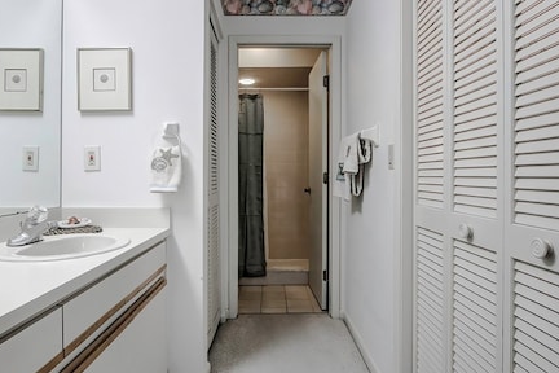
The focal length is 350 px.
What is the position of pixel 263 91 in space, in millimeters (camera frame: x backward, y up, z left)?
(-3980, 1123, 197)

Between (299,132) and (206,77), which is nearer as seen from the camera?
(206,77)

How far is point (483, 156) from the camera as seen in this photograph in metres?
1.02

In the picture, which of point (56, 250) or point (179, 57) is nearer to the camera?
point (56, 250)

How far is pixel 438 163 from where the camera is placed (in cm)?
130

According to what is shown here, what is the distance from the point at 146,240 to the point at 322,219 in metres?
1.65

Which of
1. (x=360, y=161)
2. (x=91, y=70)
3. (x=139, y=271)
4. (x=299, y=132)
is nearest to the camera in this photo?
(x=139, y=271)

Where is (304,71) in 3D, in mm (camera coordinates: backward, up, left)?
(-3619, 1225, -261)

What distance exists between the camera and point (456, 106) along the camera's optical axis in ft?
3.81

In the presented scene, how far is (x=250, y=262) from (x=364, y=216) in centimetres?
186

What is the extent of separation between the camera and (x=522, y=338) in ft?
2.97

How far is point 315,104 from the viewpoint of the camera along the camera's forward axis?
3.04 metres

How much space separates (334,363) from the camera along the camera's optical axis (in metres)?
2.10

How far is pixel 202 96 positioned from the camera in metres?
1.68

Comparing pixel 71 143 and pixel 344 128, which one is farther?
pixel 344 128

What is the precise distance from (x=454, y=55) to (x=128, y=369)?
1576mm

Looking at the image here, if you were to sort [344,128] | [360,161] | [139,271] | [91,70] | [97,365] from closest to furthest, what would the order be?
1. [97,365]
2. [139,271]
3. [91,70]
4. [360,161]
5. [344,128]

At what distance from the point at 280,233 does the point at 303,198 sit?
1.61 feet

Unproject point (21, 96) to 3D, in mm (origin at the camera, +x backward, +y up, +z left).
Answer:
(-1421, 393, 1127)

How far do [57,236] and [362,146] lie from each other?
62.3 inches

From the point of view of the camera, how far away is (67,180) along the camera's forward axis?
169 cm

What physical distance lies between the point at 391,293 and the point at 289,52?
101 inches

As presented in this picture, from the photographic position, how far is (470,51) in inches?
42.1
